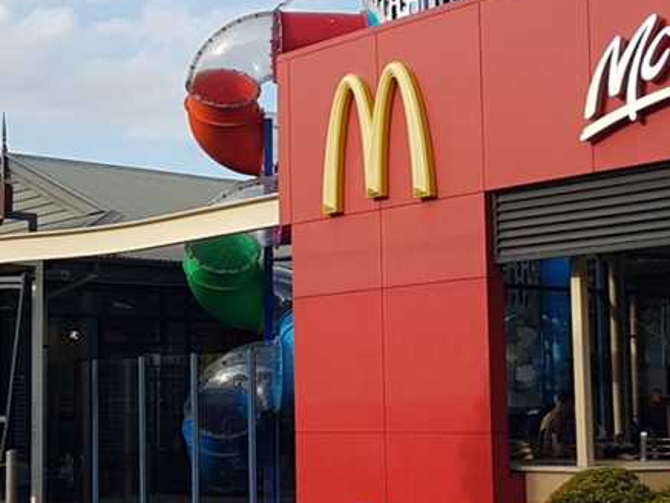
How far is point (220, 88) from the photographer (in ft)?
63.0

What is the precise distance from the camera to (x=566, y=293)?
15.8 metres

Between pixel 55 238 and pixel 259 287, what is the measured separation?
2.88 m

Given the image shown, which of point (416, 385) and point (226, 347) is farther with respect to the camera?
point (226, 347)

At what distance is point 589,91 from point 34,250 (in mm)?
10001

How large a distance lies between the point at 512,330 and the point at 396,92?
275cm

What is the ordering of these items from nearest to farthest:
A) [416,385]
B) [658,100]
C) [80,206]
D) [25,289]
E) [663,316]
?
1. [658,100]
2. [416,385]
3. [663,316]
4. [25,289]
5. [80,206]

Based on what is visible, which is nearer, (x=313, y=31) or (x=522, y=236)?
(x=522, y=236)

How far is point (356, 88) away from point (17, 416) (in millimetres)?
8579

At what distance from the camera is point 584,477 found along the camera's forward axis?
13.0 meters

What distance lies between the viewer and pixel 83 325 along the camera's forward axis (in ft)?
77.5

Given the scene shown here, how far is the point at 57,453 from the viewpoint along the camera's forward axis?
2133cm

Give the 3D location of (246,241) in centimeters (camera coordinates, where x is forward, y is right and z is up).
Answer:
(2029, -123, 14)

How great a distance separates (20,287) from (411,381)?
817 centimetres

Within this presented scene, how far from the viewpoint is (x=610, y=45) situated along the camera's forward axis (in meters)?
13.0

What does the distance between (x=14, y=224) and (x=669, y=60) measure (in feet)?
51.3

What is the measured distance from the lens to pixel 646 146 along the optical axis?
12677 mm

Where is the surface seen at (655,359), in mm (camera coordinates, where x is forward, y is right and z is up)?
(17703, 3933, -1332)

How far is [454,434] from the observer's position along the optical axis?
563 inches

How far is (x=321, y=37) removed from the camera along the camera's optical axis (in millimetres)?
18608

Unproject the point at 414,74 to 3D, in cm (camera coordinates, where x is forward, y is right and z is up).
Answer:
(1492, 82, 182)

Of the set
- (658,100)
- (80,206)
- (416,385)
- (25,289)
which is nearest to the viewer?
(658,100)

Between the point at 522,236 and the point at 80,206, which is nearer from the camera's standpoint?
the point at 522,236
